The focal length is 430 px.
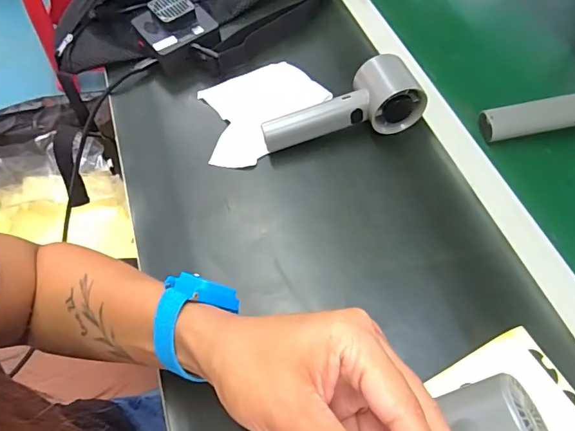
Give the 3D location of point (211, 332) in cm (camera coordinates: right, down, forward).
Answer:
(-3.7, 5.8, 21.6)

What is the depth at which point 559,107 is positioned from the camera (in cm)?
41.2

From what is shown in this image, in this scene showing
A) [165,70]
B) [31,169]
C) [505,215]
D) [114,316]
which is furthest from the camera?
[31,169]

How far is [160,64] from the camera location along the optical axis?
50.3cm

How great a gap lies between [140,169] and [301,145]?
0.529ft

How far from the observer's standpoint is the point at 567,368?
12.06 inches

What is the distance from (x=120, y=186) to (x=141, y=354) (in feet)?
2.220

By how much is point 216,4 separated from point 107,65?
0.525 feet

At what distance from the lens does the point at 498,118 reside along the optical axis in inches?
16.36

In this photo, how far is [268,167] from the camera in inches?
16.87

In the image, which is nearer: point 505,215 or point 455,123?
point 505,215

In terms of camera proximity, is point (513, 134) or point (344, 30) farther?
point (344, 30)

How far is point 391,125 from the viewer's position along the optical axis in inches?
17.09

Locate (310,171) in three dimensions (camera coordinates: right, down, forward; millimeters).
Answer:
(23, -43, 419)

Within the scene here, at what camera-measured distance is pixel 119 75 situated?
50.8cm

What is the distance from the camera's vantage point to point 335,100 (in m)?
0.415

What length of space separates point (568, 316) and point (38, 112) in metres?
0.880

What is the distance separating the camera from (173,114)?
1.576ft

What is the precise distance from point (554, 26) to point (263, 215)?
1.682 ft

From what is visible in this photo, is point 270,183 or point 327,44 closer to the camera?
point 270,183

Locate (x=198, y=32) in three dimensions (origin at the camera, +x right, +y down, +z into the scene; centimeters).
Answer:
(-10.1, -20.8, 49.8)

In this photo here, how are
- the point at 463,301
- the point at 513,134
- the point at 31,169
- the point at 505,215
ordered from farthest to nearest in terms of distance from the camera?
the point at 31,169 > the point at 513,134 > the point at 505,215 > the point at 463,301

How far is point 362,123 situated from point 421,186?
87 mm
